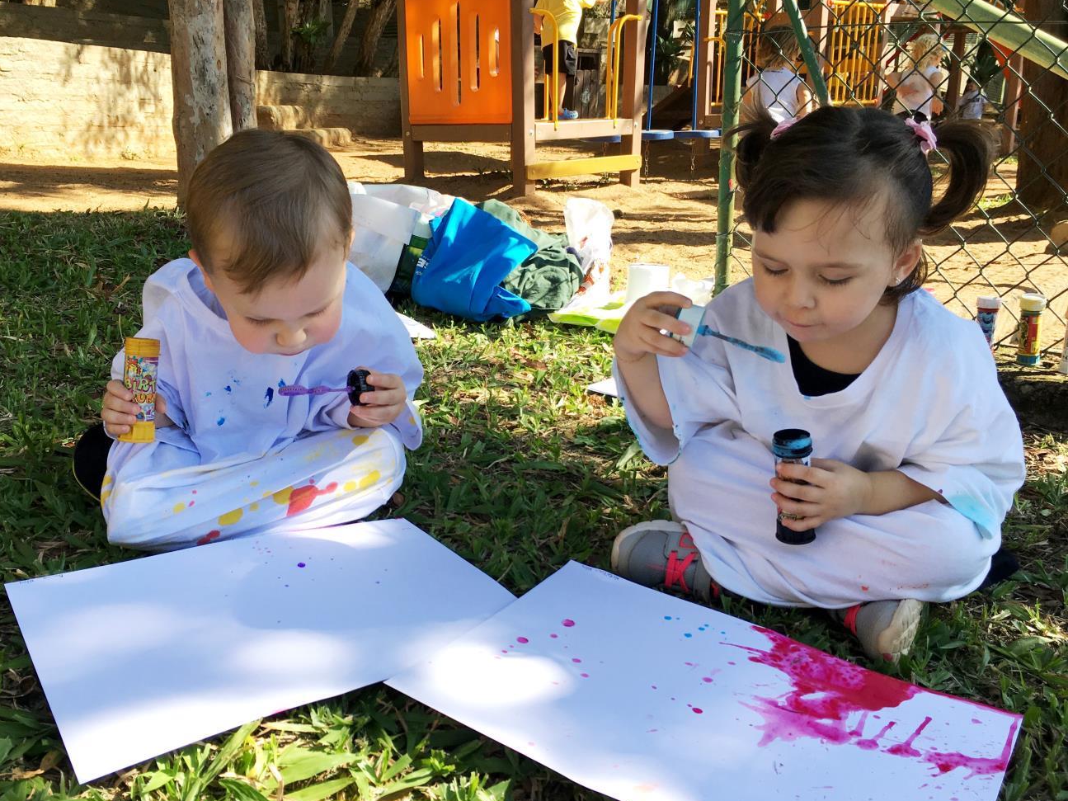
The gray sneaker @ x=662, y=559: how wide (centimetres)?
7.0
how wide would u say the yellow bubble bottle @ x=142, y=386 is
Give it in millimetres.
32
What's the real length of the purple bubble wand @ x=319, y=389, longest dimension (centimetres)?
9.8
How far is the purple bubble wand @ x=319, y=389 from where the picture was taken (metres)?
1.620
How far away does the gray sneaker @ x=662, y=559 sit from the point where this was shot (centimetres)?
152.1
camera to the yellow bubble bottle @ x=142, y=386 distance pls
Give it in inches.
60.8
